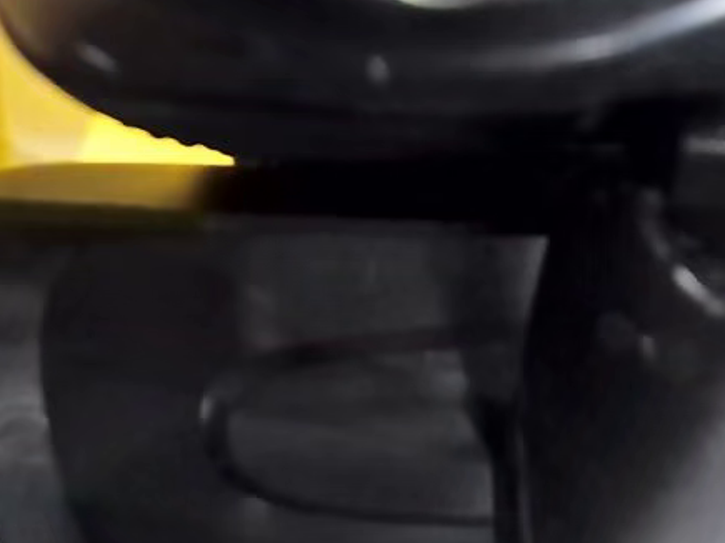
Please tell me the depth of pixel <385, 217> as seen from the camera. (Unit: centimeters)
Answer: 7.1 centimeters
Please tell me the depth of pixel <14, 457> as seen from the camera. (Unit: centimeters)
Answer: 13.3 centimeters
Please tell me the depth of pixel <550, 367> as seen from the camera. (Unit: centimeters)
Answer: 5.8 centimeters
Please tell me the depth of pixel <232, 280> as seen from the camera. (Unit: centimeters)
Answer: 10.2 centimeters
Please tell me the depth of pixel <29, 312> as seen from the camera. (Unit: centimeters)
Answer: 11.5 centimeters
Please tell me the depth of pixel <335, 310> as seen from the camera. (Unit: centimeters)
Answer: 10.1 centimeters
